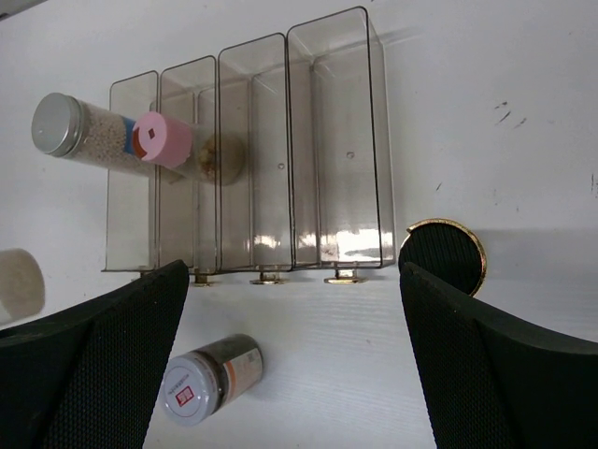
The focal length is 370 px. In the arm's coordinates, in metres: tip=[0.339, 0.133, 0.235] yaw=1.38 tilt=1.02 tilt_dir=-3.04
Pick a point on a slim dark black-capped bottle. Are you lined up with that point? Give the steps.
Slim dark black-capped bottle: at (232, 370)
Spot straight below the gripper: (402, 260)
Offset right in the image ≈ -0.151 m
Offset up in the image ≈ -0.106 m
Image right, in the arm's axes = (cos(yaw), sin(yaw)) = (cos(1.38), sin(1.38)) = (0.190, 0.982)
Image up, in the arm's axes = (-sin(yaw), cos(yaw)) = (-0.982, 0.190)
Move = offset right × image right + offset up × image up = -0.151 × (0.190, 0.982) + (-0.106) × (-0.982, 0.190) = (0.075, -0.168) m
Goal = tip + move = (0.339, 0.133) + (0.075, -0.168) = (0.414, -0.035) m
Length of the move = √(0.075² + (-0.168)²) = 0.184 m
Lined up (within 0.02 m)? 0.184 ≥ 0.02, so no
